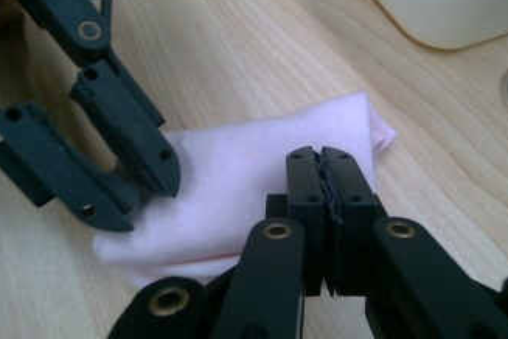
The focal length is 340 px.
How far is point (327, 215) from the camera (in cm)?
7.3
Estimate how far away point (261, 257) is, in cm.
5.5
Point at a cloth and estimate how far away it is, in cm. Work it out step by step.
Position in the image: (185, 241)
Endpoints: (99, 257), (370, 105)
Size in pixels = √((370 − 99)² + (257 − 105)²) = 311 px
Actual size ≈ 9.1 cm
Distance from the camera = focal length × actual size ÷ size in pixels = 340 × 9.1 ÷ 311 = 9.9 cm
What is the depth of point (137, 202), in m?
0.10
